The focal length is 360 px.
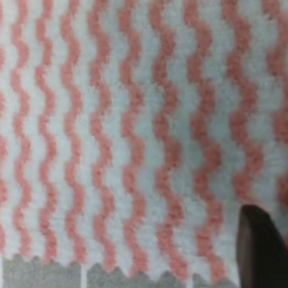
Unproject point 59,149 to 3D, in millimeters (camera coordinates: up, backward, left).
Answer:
(-2, -165, 38)

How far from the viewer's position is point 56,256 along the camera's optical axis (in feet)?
0.539

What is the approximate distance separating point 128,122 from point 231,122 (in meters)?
0.042

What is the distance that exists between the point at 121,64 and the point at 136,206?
60 millimetres

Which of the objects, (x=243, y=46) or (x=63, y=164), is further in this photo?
(x=63, y=164)

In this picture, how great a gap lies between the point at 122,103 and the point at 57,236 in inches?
2.63

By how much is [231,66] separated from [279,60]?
0.016 m

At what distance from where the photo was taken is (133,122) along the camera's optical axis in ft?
0.495

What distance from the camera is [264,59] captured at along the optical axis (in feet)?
0.431

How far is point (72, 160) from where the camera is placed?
0.162 m

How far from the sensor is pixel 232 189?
0.134 meters

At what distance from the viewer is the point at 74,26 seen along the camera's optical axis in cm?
16.4

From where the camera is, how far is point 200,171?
139 mm

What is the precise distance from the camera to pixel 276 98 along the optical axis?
12.9cm

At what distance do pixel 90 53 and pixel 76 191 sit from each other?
6.0cm

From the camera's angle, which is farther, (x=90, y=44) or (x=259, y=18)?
(x=90, y=44)

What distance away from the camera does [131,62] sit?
15.2 centimetres

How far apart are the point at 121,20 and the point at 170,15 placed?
2.1 cm

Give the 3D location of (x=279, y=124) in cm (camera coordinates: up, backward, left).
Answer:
(0.7, -12.8, -4.7)

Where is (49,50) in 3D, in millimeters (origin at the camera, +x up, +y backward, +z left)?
(42, -169, 43)

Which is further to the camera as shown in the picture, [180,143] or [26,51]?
[26,51]
